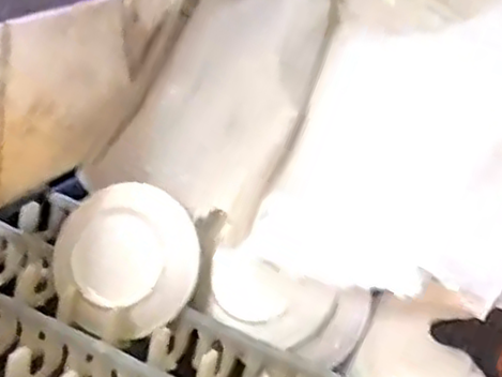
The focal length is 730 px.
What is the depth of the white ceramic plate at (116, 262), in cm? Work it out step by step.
Edges: (125, 182), (125, 342)
Actual size ~ 15.7 cm
Size in pixels = 342 - 182 = 160 px
Depth = focal length * actual size / size in pixels = 730 * 15.7 / 160 = 71.6 cm
